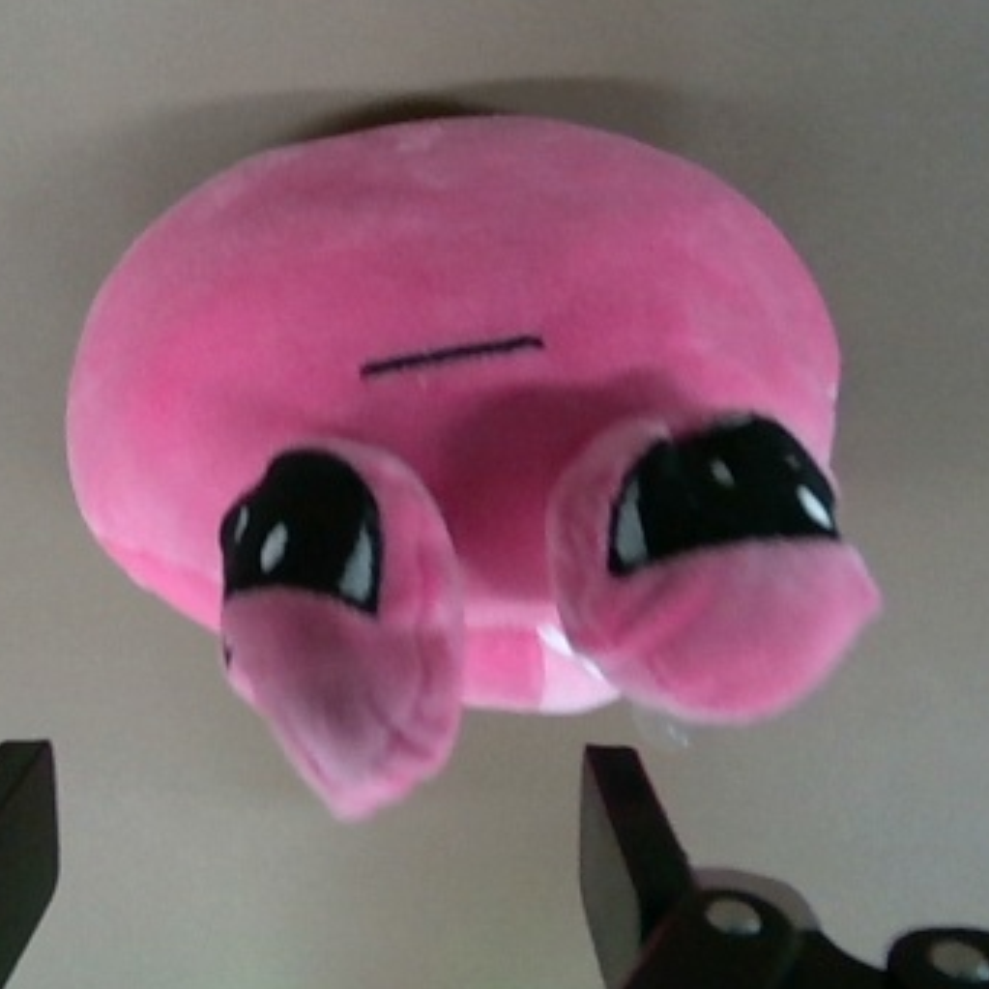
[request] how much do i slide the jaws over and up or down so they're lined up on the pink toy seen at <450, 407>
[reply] 2.2 cm to the right / 5.7 cm up
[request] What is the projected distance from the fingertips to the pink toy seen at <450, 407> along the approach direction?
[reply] 5.2 cm
